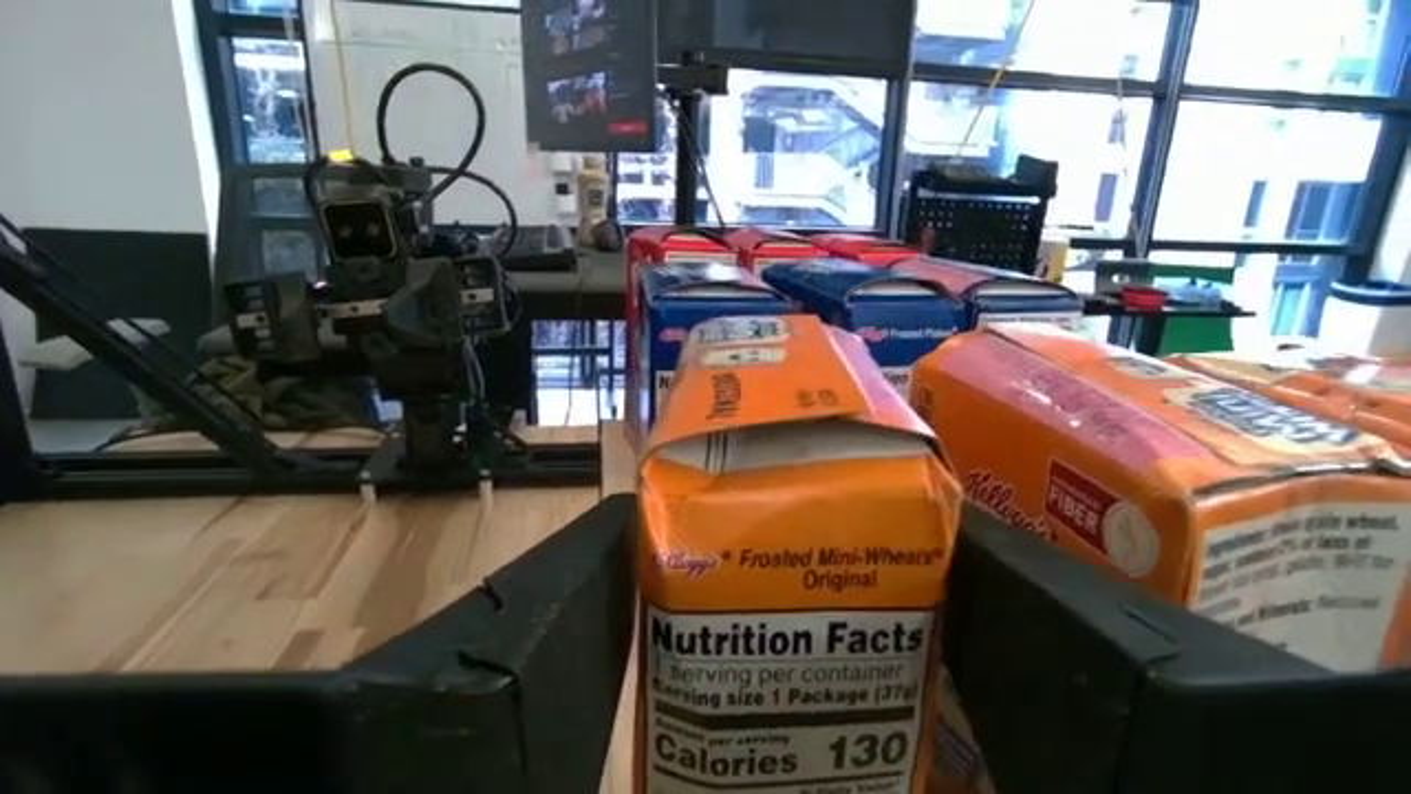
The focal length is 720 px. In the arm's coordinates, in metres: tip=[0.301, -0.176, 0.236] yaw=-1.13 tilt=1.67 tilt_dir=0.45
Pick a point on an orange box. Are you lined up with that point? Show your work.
Orange box: at (790, 585)
Spot straight below the gripper: (786, 520)
Error right in the image ≈ -0.002 m
Error up in the image ≈ -0.025 m
Image right, in the arm's axes = (cos(yaw), sin(yaw)) = (cos(-1.13), sin(-1.13)) = (0.427, -0.904)
Image up, in the arm's axes = (-sin(yaw), cos(yaw)) = (0.904, 0.427)
Move = error right × image right + error up × image up = -0.002 × (0.427, -0.904) + (-0.025) × (0.904, 0.427) = (-0.023, -0.009) m
New position = tip + move = (0.301, -0.176) + (-0.023, -0.009) = (0.278, -0.185) m
Distance to move = √((-0.023)² + (-0.009)²) = 0.025 m
Lined up (within 0.02 m)? 0.025 ≥ 0.02, so no
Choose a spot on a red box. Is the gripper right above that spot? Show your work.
Red box: at (761, 245)
Spot straight below the gripper: (786, 520)
Error right in the image ≈ 0.008 m (measured parallel to the ground, though from here the point appears left of the landing spot)
Error up in the image ≈ 0.256 m
Image right, in the arm's axes = (cos(yaw), sin(yaw)) = (cos(-1.13), sin(-1.13)) = (0.427, -0.904)
Image up, in the arm's axes = (-sin(yaw), cos(yaw)) = (0.904, 0.427)
Move = error right × image right + error up × image up = 0.008 × (0.427, -0.904) + 0.256 × (0.904, 0.427) = (0.235, 0.102) m
New position = tip + move = (0.301, -0.176) + (0.235, 0.102) = (0.536, -0.074) m
Distance to move = √(0.235² + 0.102²) = 0.256 m
Lined up (within 0.02 m)? 0.256 ≥ 0.02, so no
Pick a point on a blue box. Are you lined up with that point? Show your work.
Blue box: at (898, 309)
Spot straight below the gripper: (786, 520)
Error right in the image ≈ 0.043 m
Error up in the image ≈ 0.117 m
Image right, in the arm's axes = (cos(yaw), sin(yaw)) = (cos(-1.13), sin(-1.13)) = (0.427, -0.904)
Image up, in the arm's axes = (-sin(yaw), cos(yaw)) = (0.904, 0.427)
Move = error right × image right + error up × image up = 0.043 × (0.427, -0.904) + 0.117 × (0.904, 0.427) = (0.124, 0.011) m
New position = tip + move = (0.301, -0.176) + (0.124, 0.011) = (0.425, -0.165) m
Distance to move = √(0.124² + 0.011²) = 0.124 m
Lined up (within 0.02 m)? 0.124 ≥ 0.02, so no
